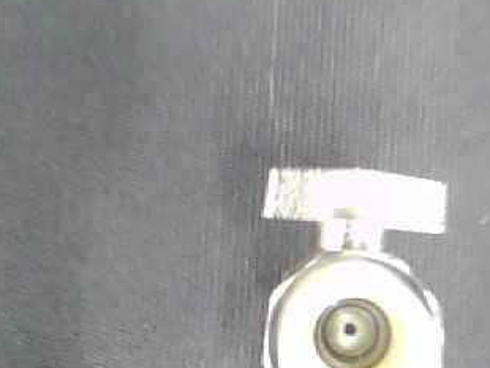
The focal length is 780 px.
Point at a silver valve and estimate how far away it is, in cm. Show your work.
Location: (353, 351)
Endpoints: (270, 303), (437, 304)
Size in pixels = √((437 - 270)² + (304 - 303)²) = 167 px
True size ≈ 4.0 cm
Depth = focal length × true size / size in pixels = 780 × 4.0 / 167 = 18.7 cm
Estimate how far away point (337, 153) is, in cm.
26.8
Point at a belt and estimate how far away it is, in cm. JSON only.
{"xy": [7, 90], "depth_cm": 26.8}
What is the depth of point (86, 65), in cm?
26.9
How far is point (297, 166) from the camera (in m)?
0.268
